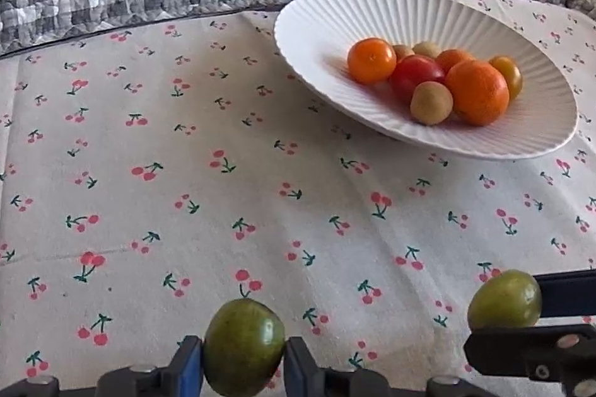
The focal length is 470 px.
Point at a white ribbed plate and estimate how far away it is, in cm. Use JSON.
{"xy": [318, 28], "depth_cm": 31.1}
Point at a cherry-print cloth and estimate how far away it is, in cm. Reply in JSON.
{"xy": [62, 210], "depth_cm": 24.3}
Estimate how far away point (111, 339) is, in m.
0.198
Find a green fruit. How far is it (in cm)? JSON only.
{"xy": [245, 338], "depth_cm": 14.3}
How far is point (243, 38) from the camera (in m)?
0.350
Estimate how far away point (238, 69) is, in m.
0.321
